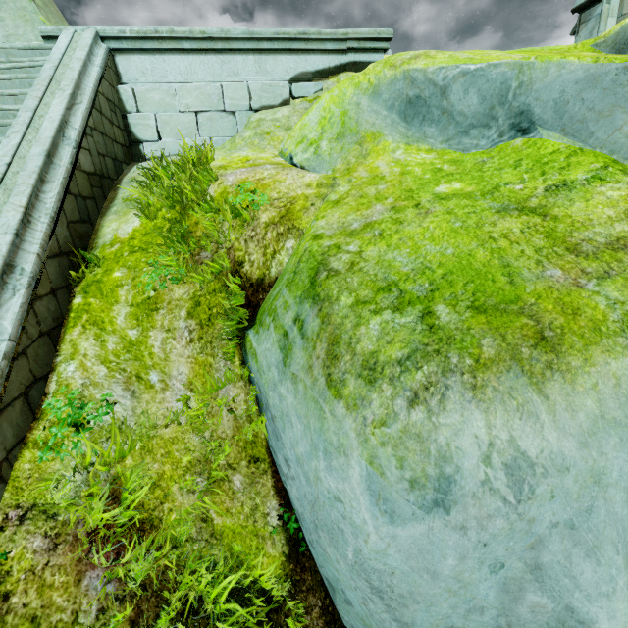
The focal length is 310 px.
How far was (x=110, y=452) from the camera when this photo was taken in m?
2.28

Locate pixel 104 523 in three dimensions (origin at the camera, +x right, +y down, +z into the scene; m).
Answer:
(-1.46, 1.46, 2.19)

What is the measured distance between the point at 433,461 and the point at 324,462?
66cm

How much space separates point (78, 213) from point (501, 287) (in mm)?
4333

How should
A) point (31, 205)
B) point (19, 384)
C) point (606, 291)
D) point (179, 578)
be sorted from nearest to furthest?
point (606, 291) < point (179, 578) < point (19, 384) < point (31, 205)

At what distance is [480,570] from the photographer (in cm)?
173

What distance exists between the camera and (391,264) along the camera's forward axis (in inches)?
95.7

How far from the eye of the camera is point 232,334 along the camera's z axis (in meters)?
3.01

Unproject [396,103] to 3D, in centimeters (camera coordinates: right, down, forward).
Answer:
(106, -269, 402)

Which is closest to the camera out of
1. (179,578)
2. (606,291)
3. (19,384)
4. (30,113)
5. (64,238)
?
(606,291)

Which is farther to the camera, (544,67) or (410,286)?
(544,67)

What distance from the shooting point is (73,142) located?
3.78 metres

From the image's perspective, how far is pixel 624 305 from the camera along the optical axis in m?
1.78

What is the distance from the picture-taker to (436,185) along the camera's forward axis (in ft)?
10.4

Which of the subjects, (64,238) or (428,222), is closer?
(428,222)

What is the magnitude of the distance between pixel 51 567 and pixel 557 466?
303cm

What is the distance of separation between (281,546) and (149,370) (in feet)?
6.40

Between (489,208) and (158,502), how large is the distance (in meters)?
3.63

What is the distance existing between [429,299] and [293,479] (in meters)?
1.73

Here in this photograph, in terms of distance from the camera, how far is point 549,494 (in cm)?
159

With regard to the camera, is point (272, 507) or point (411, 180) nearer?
point (272, 507)

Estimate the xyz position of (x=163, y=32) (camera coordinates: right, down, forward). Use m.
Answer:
(-2.61, -4.87, 5.44)

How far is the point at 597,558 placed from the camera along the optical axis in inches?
63.6
